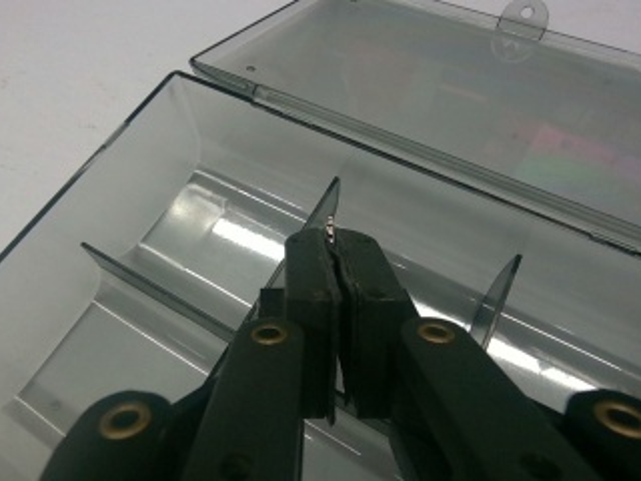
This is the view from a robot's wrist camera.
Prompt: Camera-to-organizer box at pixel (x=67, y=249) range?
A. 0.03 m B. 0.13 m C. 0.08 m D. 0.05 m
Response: B.

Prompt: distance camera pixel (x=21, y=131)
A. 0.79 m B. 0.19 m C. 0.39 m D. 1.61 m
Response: B.

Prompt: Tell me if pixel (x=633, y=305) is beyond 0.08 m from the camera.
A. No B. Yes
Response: B.

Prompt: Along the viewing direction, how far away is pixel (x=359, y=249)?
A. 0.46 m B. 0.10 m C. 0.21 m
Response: B.

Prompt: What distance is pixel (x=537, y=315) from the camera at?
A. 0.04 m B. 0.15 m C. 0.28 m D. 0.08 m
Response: B.

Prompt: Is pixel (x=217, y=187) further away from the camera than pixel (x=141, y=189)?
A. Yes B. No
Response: A.

